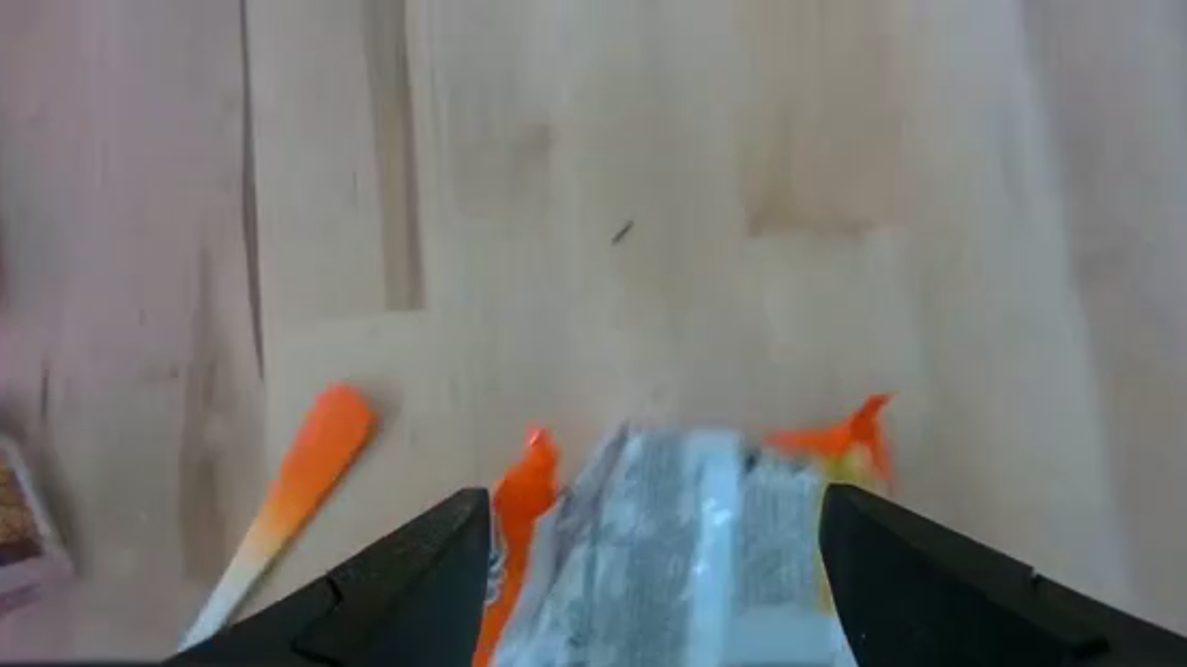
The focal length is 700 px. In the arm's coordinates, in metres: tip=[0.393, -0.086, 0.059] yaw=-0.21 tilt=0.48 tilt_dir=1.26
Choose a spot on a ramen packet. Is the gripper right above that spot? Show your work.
Ramen packet: at (677, 623)
Going straight down, the gripper lands at: (636, 506)
Offset right in the picture ~ 0.008 m
Offset up in the picture ~ -0.024 m
Picture right, in the arm's axes = (cos(yaw), sin(yaw)) = (cos(-0.21), sin(-0.21)) = (0.978, -0.208)
Picture up, in the arm's axes = (-sin(yaw), cos(yaw)) = (0.208, 0.978)
Move = offset right * picture right + offset up * picture up = 0.008 * (0.978, -0.208) + (-0.024) * (0.208, 0.978) = (0.003, -0.025) m
Target = tip + move = (0.393, -0.086) + (0.003, -0.025) = (0.396, -0.111) m
Length of the move = sqrt(0.003**2 + (-0.025)**2) = 0.025 m
Lined up (within 0.02 m)? 0.025 >= 0.02, so no
